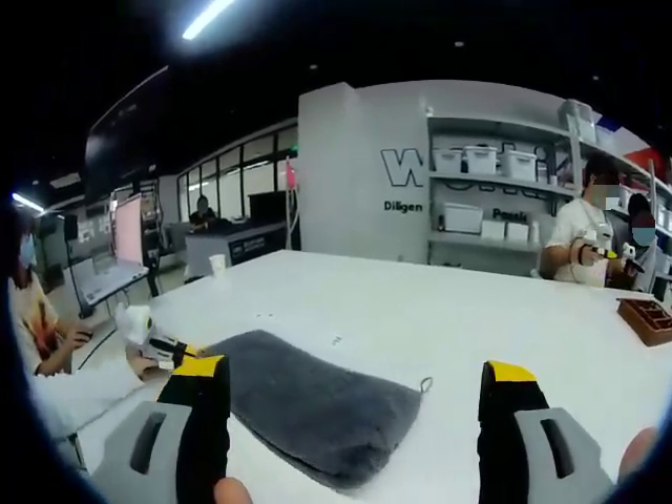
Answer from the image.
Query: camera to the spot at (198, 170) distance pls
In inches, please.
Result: 191.2 in.
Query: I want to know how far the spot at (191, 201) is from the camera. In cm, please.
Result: 529.3 cm.
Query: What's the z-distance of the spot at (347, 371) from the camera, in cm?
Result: 32.3 cm.
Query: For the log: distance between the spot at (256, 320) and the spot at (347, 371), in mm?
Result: 312 mm.
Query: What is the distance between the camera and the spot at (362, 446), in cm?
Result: 18.6 cm.
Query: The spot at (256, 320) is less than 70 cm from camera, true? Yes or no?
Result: Yes.
